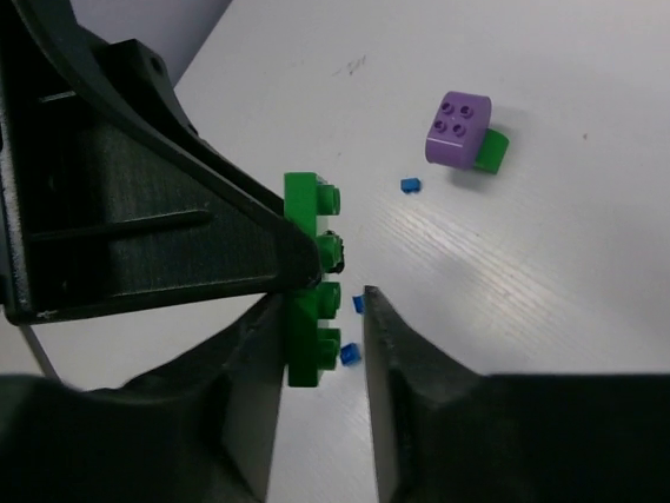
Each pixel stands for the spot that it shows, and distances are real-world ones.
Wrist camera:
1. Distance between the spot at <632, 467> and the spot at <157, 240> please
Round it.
Approx. 13 centimeters
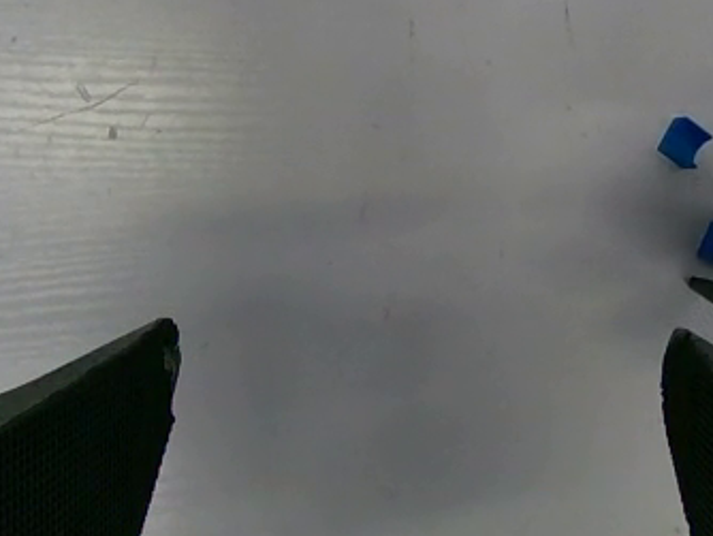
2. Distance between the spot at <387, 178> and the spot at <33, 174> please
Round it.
Approx. 12 centimeters
